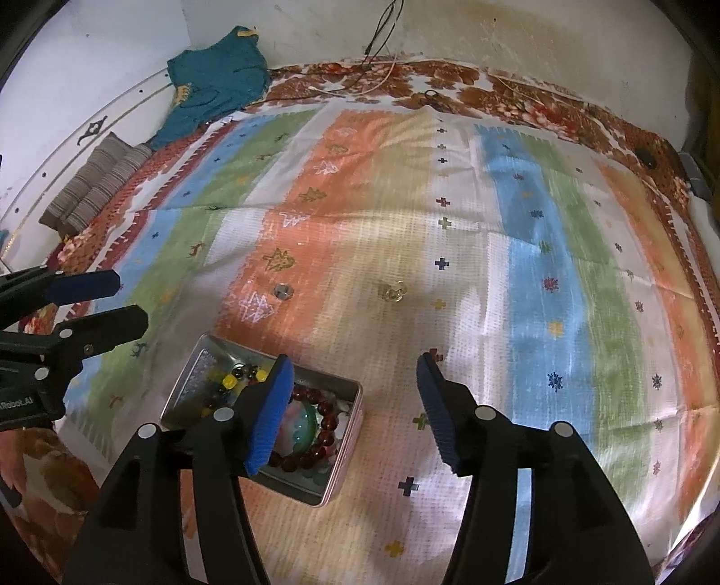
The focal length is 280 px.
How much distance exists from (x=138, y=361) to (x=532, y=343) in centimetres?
44.7

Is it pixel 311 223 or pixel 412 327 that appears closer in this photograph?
pixel 412 327

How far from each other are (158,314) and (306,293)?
0.659 ft

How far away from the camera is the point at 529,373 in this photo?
229mm

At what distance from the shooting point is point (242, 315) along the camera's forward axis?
0.933 ft

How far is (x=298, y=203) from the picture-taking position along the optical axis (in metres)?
0.380

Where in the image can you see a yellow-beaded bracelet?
(227,383)

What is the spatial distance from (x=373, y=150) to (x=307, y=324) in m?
0.340

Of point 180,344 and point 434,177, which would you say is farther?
point 434,177

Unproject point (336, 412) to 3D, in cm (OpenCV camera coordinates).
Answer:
(-1.9, 9.6, 21.0)

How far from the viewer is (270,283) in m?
0.308

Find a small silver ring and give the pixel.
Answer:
[282, 290]

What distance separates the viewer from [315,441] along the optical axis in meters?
0.200

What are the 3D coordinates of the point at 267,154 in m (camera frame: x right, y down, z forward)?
(-0.180, -0.275, 0.471)

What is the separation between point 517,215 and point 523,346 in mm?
199

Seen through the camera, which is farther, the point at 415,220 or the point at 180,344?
the point at 415,220

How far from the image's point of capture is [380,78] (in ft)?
2.163

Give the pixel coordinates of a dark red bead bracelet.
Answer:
[322, 432]

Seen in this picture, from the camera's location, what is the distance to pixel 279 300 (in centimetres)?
29.5

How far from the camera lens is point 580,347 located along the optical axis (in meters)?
0.234

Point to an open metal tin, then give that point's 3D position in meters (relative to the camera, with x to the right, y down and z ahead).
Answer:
[198, 374], at (-0.138, 0.068, 0.201)
